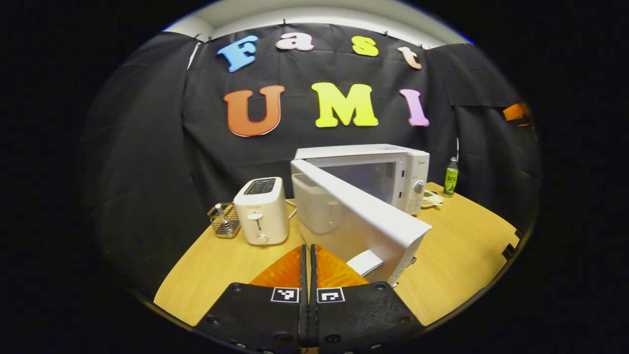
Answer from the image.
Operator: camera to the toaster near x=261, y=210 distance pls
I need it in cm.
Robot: 34.8 centimetres.
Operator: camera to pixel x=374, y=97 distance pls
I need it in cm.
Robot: 70.7 centimetres.
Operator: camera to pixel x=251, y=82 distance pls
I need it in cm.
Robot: 60.8 centimetres.
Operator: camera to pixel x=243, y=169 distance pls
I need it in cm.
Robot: 69.1 centimetres.
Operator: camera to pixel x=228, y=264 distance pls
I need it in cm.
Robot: 29.1 centimetres.
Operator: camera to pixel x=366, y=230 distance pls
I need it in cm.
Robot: 12.4 centimetres.
